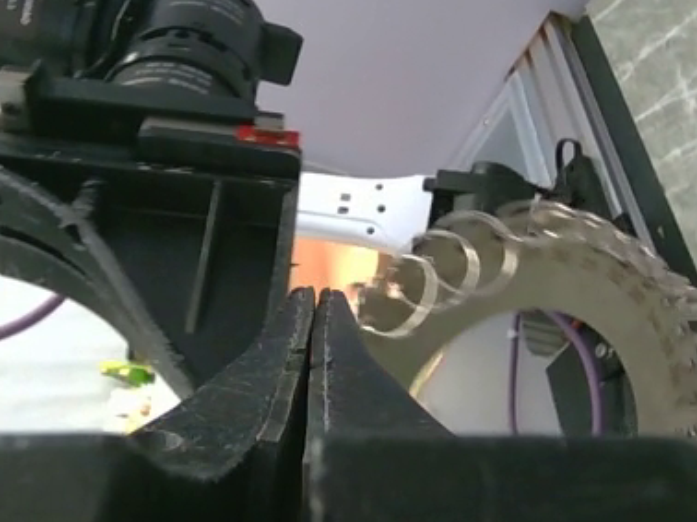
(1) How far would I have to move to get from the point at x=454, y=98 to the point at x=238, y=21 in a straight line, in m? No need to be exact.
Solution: About 0.56 m
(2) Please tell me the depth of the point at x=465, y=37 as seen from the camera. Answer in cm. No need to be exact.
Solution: About 76 cm
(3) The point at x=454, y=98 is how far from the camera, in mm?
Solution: About 819 mm
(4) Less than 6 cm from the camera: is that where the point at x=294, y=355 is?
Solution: Nope
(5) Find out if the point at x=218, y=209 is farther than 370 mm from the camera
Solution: Nope
